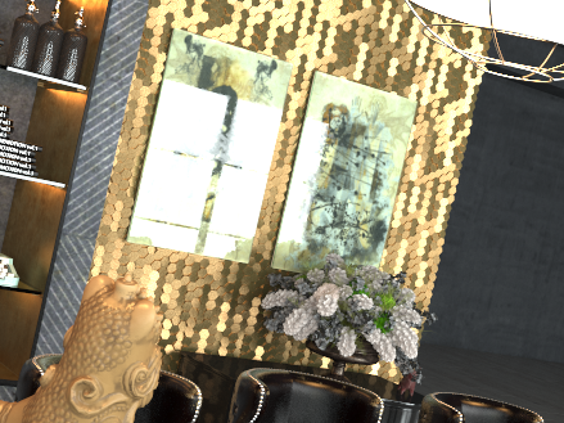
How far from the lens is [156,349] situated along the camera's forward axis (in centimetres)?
213

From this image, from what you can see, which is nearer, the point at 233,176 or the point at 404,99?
the point at 233,176

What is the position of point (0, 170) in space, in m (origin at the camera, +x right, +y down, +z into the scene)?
(-1.23, -0.18, 4.98)

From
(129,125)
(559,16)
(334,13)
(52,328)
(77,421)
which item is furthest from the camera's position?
(334,13)

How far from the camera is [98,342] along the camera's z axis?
204 centimetres

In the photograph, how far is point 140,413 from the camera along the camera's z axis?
3.09m

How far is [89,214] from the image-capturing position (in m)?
5.23

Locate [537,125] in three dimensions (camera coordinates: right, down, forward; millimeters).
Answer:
(3659, -1231, 16283)

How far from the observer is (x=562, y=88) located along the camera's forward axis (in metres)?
15.5

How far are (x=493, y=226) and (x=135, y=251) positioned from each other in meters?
11.1

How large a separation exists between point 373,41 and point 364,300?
5.01ft

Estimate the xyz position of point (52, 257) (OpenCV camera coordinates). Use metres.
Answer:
(-1.03, 0.21, 5.10)

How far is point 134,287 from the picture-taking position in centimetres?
207

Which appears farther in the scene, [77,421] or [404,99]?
[404,99]

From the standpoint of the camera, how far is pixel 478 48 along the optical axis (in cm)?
666

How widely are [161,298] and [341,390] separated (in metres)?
2.31

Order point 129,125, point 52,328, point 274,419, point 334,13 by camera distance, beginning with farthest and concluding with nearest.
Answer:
point 334,13
point 129,125
point 52,328
point 274,419

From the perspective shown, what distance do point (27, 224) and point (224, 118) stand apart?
1123 millimetres

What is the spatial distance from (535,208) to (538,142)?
97 centimetres

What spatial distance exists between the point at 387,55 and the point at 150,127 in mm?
1481

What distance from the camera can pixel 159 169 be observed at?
222 inches

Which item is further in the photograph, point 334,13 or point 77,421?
point 334,13

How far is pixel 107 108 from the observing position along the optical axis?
17.1 feet
